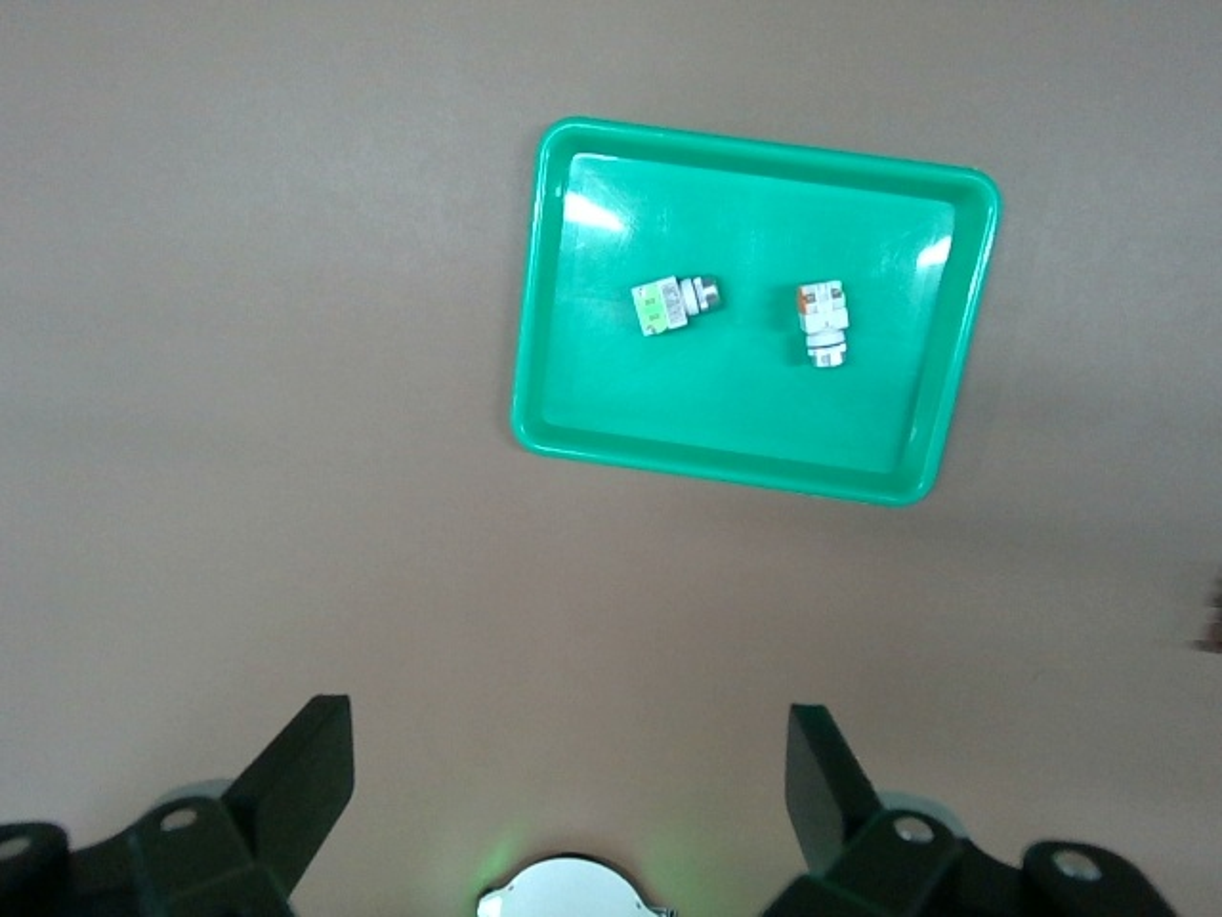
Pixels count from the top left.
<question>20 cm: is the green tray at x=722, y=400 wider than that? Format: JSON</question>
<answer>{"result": true}</answer>
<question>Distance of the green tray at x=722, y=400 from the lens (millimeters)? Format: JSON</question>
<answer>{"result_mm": 598}</answer>
